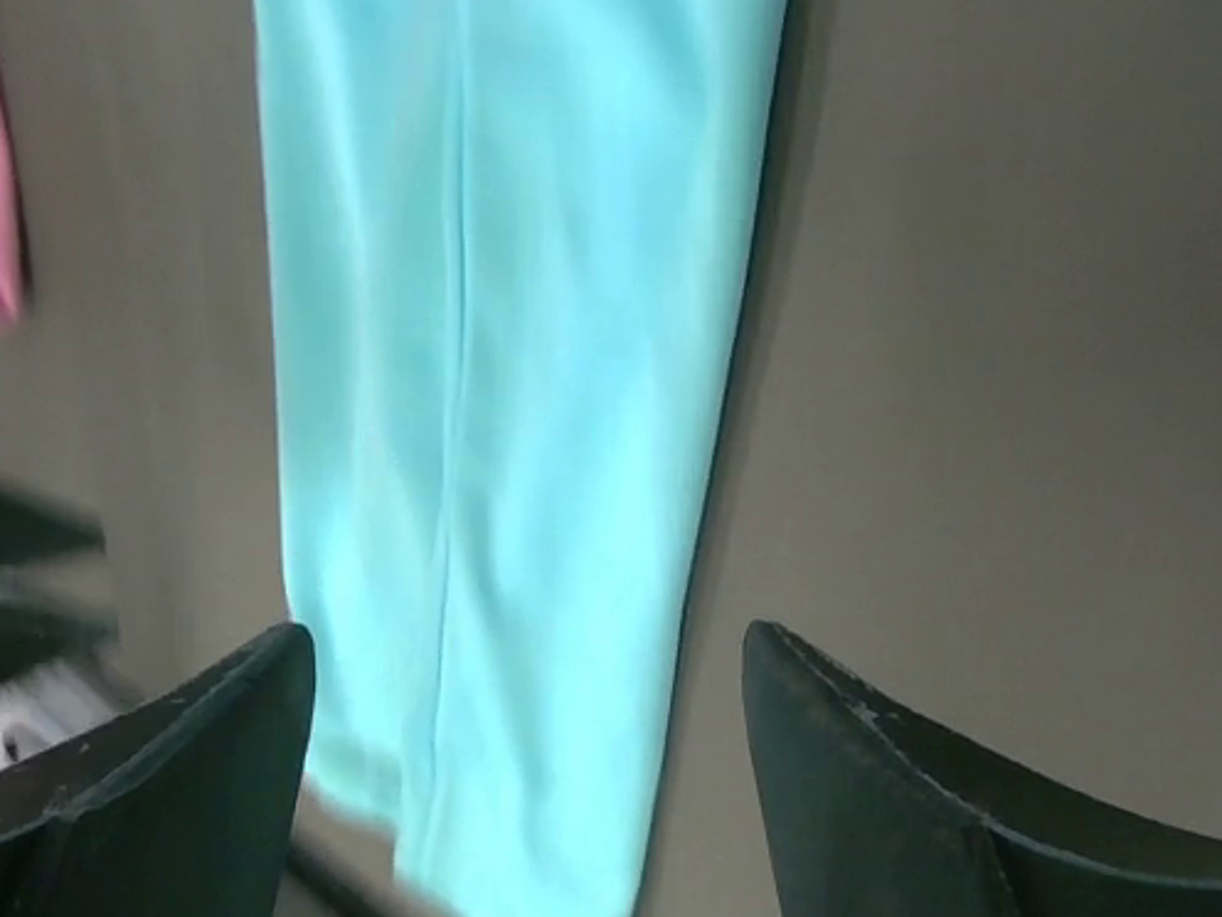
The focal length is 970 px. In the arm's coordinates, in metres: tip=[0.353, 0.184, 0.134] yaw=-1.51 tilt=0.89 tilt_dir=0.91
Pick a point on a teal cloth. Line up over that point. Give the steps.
Teal cloth: pixel (516, 94)
Spot straight below the gripper: (875, 469)
Gap right in the picture ≈ -0.096 m
Gap up in the picture ≈ 0.087 m
Picture right, in the arm's axes = (cos(yaw), sin(yaw)) = (cos(-1.51), sin(-1.51)) = (0.061, -0.998)
Picture up, in the arm's axes = (-sin(yaw), cos(yaw)) = (0.998, 0.061)
Move = gap right × picture right + gap up × picture up = -0.096 × (0.061, -0.998) + 0.087 × (0.998, 0.061) = (0.081, 0.101) m
Target = tip + move = (0.353, 0.184) + (0.081, 0.101) = (0.434, 0.285) m
Distance to move = √(0.081² + 0.101²) = 0.129 m
Lined up before the move (within 0.02 m)? 0.129 ≥ 0.02, so no
